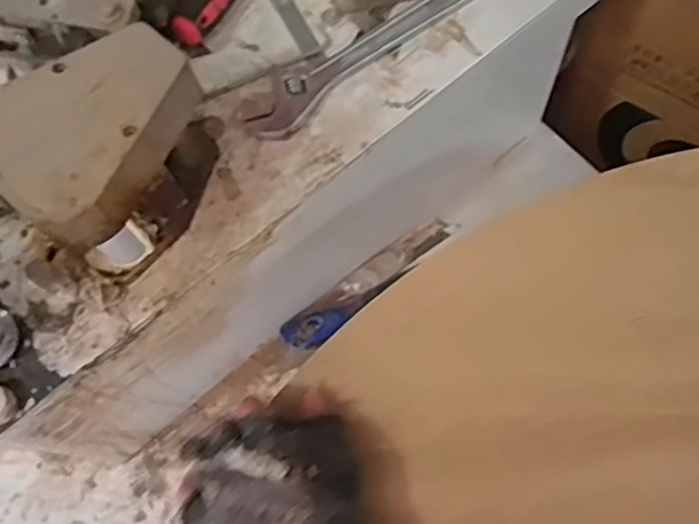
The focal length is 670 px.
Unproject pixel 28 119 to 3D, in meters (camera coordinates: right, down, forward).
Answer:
(-0.216, -0.095, 0.460)

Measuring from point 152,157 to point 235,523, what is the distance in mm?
247

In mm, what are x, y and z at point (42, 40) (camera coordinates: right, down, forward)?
(-263, -189, 588)

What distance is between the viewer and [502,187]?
32.94 inches

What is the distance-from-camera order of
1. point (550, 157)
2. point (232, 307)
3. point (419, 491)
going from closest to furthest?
point (419, 491)
point (232, 307)
point (550, 157)

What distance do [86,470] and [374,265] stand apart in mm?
384

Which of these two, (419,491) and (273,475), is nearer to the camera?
(273,475)

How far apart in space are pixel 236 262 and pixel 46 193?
0.528ft

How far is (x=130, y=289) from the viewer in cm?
53.2

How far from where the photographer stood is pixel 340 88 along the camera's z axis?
1.928ft

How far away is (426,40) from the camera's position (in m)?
0.596

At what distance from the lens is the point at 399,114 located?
57.8 cm

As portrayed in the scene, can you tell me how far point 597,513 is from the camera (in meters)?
0.421

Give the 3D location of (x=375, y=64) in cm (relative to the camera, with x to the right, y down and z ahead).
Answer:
(2.3, -17.4, 59.4)

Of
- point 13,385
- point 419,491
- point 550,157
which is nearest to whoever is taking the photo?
point 419,491

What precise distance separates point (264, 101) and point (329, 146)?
6.9 centimetres

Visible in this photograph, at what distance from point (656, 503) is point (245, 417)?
270 millimetres

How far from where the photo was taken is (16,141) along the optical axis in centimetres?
45.3

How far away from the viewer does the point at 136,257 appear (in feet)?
1.788

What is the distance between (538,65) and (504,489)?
0.545 metres

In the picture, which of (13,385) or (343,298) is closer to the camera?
(13,385)

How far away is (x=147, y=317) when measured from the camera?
1.734ft

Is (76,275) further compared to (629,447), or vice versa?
(76,275)
